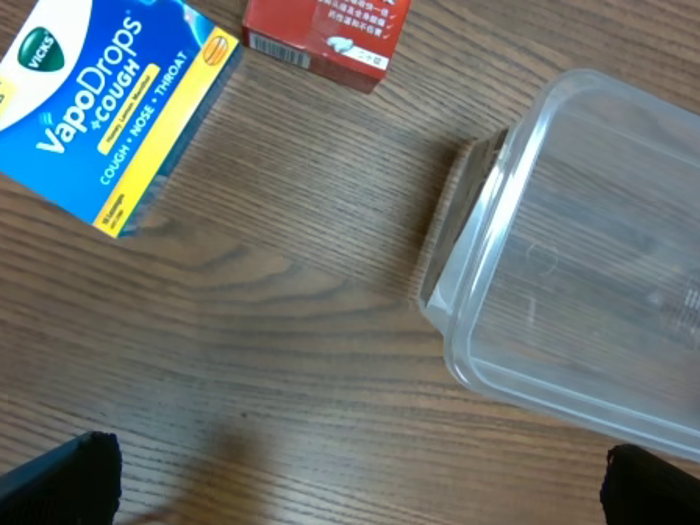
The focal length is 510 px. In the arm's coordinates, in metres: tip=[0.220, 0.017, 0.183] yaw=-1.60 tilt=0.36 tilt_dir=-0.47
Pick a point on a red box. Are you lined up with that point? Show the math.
Red box: at (332, 36)
Where the gripper would land: (303, 297)
Gap right in the image ~ 0.013 m
Gap up in the image ~ 0.130 m
Image right, in the arm's axes = (cos(yaw), sin(yaw)) = (cos(-1.60), sin(-1.60)) = (-0.029, -1.000)
Image up, in the arm's axes = (-sin(yaw), cos(yaw)) = (1.000, -0.029)
Move = gap right * image right + gap up * image up = 0.013 * (-0.029, -1.000) + 0.130 * (1.000, -0.029) = (0.130, -0.017) m
Goal = tip + move = (0.220, 0.017) + (0.130, -0.017) = (0.350, 0.000) m
Distance to move = sqrt(0.130**2 + (-0.017)**2) = 0.131 m
Lined up (within 0.02 m)? 0.131 >= 0.02, so no
